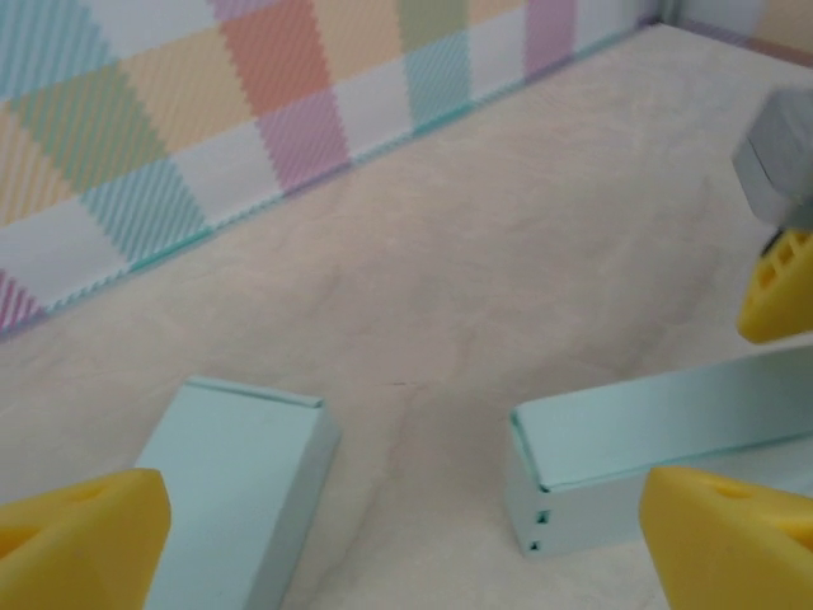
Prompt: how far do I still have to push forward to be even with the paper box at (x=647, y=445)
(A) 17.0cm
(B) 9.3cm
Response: B

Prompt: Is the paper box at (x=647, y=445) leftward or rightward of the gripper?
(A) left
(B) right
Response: B

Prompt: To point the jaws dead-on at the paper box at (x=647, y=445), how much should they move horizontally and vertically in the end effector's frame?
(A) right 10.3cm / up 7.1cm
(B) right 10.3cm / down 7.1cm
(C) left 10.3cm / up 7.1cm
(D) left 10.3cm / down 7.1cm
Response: B

